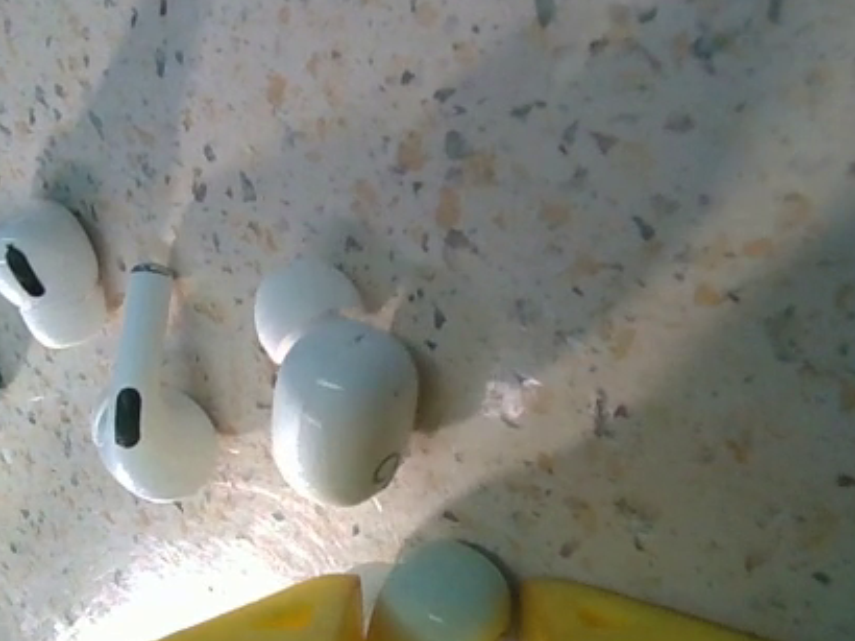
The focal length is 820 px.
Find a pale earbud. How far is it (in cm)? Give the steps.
Position in the image: (40, 262)
Endpoints: (5, 226), (101, 322)
Span in the image = √((101 - 5)² + (322 - 226)²) = 136 px
True span ≈ 2.0 cm
Depth = focal length · true span / span in the image = 820 · 2.0 / 136 = 12.1 cm
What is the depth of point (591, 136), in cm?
7.1
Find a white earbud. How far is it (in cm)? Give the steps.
Position in the image: (347, 387)
Endpoints: (326, 265), (355, 504)
Span in the image = √((355 - 326)² + (504 - 265)²) = 241 px
True span ≈ 2.7 cm
Depth = focal length · true span / span in the image = 820 · 2.7 / 241 = 9.2 cm
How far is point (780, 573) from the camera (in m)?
0.072
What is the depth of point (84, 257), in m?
0.123
